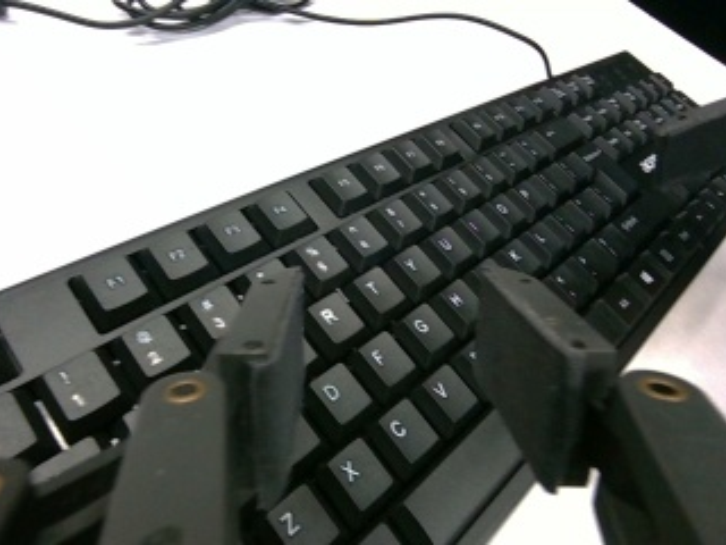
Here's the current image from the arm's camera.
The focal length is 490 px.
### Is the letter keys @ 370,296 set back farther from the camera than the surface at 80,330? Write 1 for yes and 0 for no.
1

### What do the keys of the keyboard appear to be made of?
The keys appear to be made of plastic.

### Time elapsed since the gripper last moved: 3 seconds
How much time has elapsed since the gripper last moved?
According to the information provided, 3 seconds have elapsed since the gripper last moved.

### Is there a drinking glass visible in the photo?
No, there is no drinking glass visible in the photo.

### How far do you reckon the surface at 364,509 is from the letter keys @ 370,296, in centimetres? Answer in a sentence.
My estimate is 6.2 cm.

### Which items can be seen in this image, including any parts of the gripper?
Keyboard, cable, gripper fingers, white surface

